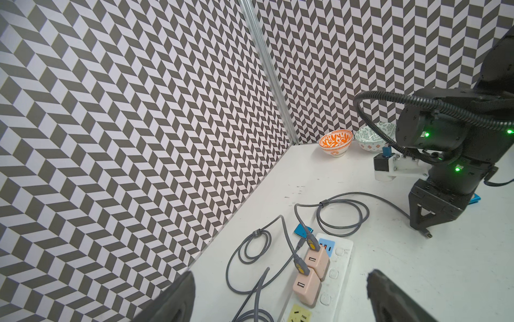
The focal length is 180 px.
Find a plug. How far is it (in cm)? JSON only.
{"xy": [307, 283], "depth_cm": 29.2}
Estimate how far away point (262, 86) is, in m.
0.712
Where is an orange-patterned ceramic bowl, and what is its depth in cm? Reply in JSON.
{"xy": [336, 141], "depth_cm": 64.1}
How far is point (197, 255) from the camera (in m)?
0.538
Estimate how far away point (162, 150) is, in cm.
46.1
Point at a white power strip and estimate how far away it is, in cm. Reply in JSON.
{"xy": [325, 310], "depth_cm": 29.3}
